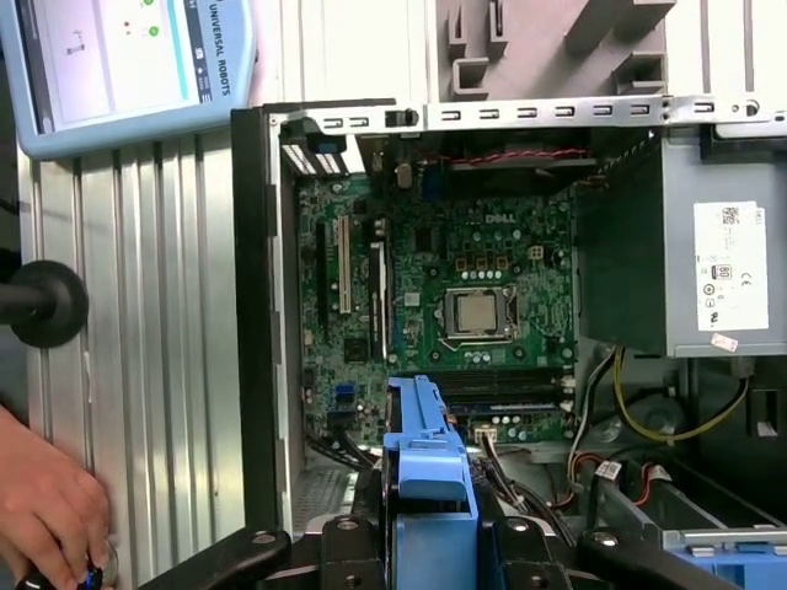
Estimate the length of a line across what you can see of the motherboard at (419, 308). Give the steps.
Actual size ≈ 24.4 cm
Endpoints: (301, 309), (573, 307)
Apparent size = √((573 − 301)² + (309 − 307)²) = 272 px
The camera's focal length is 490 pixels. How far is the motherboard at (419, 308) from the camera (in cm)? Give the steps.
Depth = focal length × actual size / apparent size = 490 × 24.4 / 272 = 44.0 cm
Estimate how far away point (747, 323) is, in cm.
29.2
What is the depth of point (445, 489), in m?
0.128
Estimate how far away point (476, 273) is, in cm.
43.6
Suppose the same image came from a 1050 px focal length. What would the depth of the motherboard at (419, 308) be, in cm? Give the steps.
Depth = focal length × actual size / apparent size = 1050 × 24.4 / 272 = 94.2 cm
